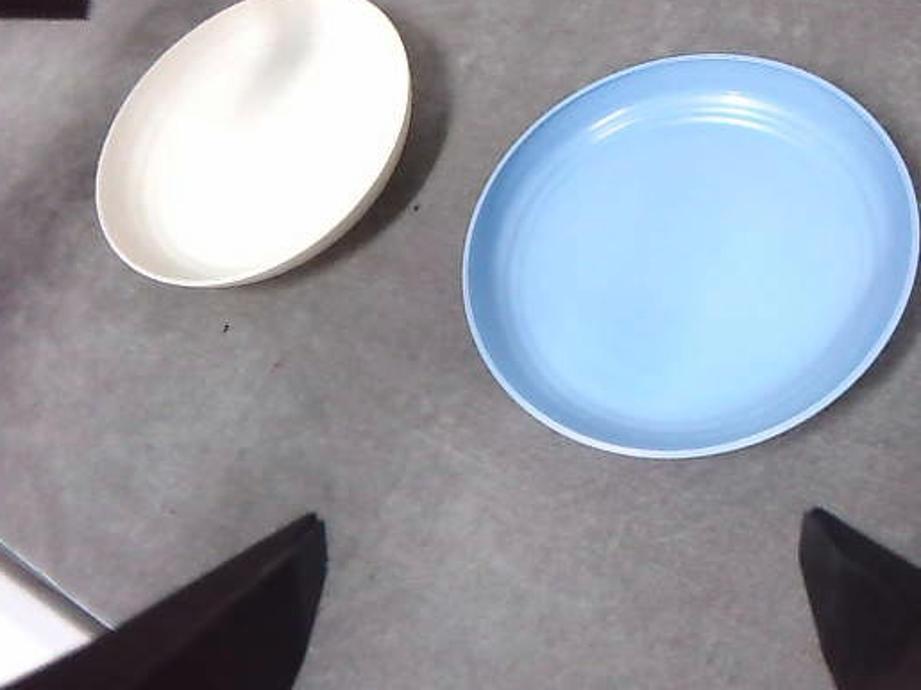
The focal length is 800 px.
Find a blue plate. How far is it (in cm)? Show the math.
Pixel: (689, 265)
Edges: (465, 256), (916, 256)
Apparent size = 916 - 465 = 451 px
Actual size ≈ 19.7 cm
Distance from the camera = focal length · actual size / apparent size = 800 · 19.7 / 451 = 34.9 cm
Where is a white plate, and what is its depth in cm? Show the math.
Pixel: (256, 140)
Edges: (131, 265), (382, 14)
Apparent size = √((382 - 131)² + (265 - 14)²) = 355 px
Actual size ≈ 19.5 cm
Distance from the camera = focal length · actual size / apparent size = 800 · 19.5 / 355 = 43.9 cm
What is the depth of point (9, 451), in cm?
44.8
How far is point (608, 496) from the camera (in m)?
0.347
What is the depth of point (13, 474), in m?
0.441
